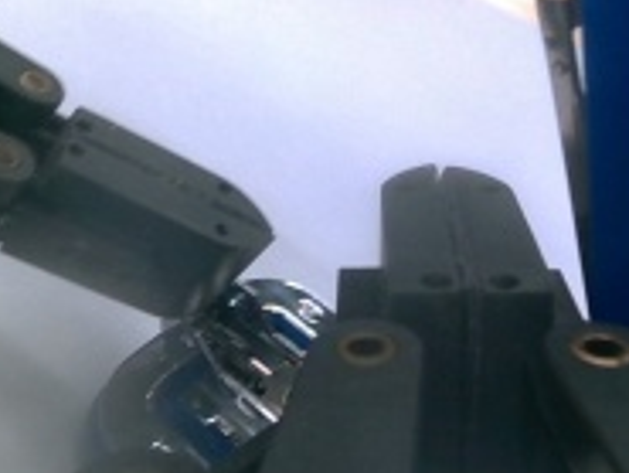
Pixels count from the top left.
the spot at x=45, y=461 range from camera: 15 cm
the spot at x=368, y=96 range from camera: 25 cm
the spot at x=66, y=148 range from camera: 12 cm
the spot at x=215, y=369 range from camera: 14 cm
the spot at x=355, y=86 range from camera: 25 cm
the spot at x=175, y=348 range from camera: 15 cm
